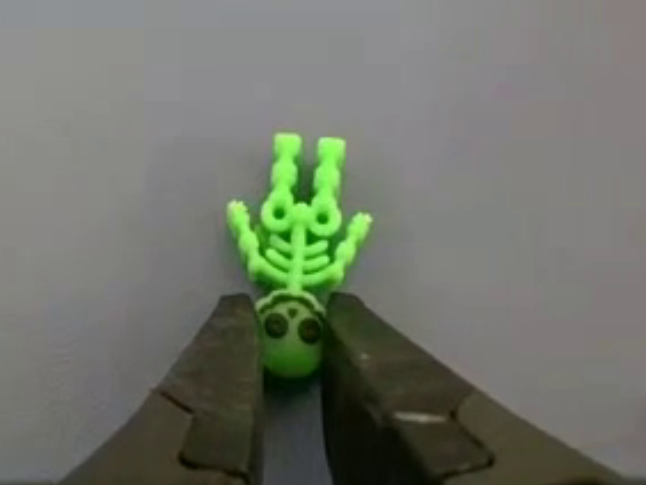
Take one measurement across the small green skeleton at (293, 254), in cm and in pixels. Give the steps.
True size ≈ 1.8 cm
Endpoints: (243, 267), (366, 237)
Apparent size = √((366 − 243)² + (267 − 237)²) = 127 px
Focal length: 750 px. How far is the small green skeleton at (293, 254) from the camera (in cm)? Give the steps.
Depth = focal length × true size ÷ apparent size = 750 × 1.8 ÷ 127 = 10.6 cm
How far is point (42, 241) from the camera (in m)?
0.107
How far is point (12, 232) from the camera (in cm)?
10.7
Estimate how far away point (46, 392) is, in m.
0.102
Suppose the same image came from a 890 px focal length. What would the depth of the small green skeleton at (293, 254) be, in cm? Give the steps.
Depth = focal length × true size ÷ apparent size = 890 × 1.8 ÷ 127 = 12.6 cm
